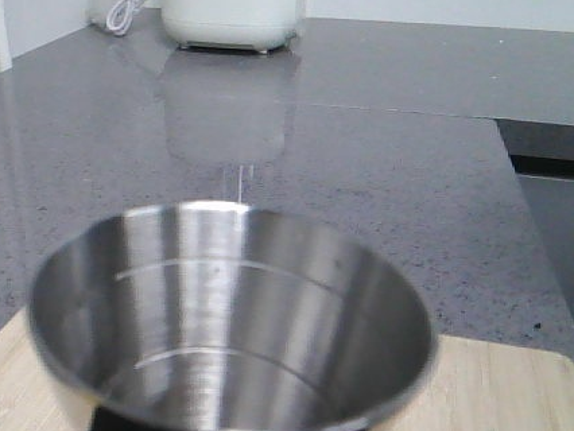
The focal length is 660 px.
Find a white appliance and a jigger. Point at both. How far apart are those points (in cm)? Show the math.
White appliance: pixel (218, 6), depth ≈ 94.9 cm
Jigger: pixel (225, 342), depth ≈ 10.3 cm
Difference across the image ≈ 37.6 cm
Depth difference = 94.9 − 10.3 = 84.6 cm
Total distance = √(difference across the image² + depth difference²) = √(37.6² + 84.6²) = 92.6 cm
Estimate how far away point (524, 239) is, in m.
0.481
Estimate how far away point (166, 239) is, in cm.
9.5
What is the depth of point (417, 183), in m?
0.568
